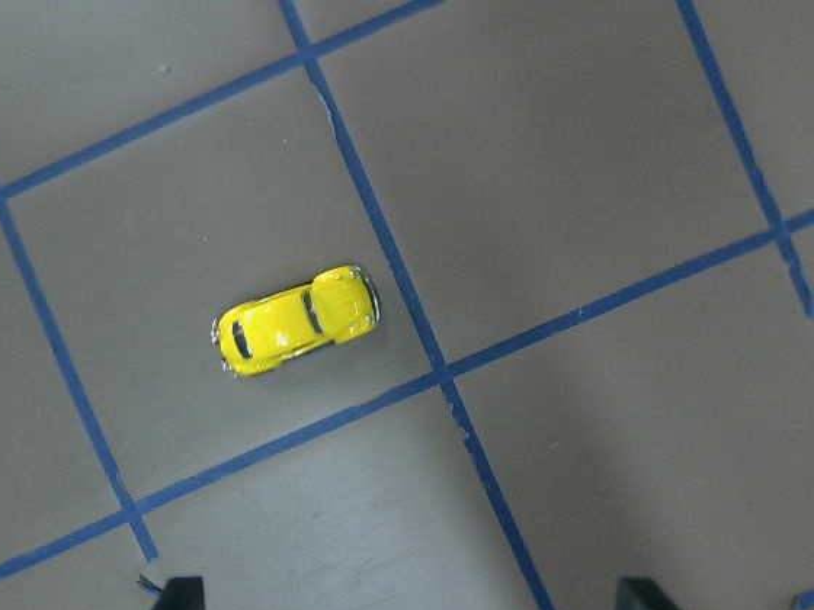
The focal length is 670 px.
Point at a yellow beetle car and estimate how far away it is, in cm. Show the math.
Position in the image: (335, 308)
Edge pixels: (220, 350), (375, 291)
Span in pixels = sqrt((375 - 220)**2 + (350 - 291)**2) = 166 px
Physical span ~ 10.0 cm
Distance from the camera = focal length * physical span / span in pixels = 670 * 10.0 / 166 = 40.4 cm
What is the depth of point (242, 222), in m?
0.423
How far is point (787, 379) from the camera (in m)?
0.420
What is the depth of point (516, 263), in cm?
41.9
